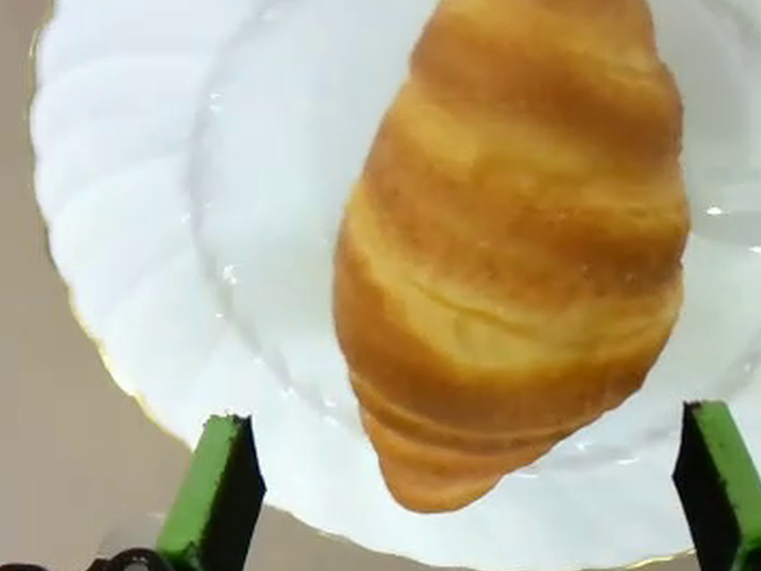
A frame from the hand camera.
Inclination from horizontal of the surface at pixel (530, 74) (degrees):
27°
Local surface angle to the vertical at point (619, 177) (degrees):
58°
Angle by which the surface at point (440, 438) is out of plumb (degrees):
63°
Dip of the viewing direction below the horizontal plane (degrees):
52°
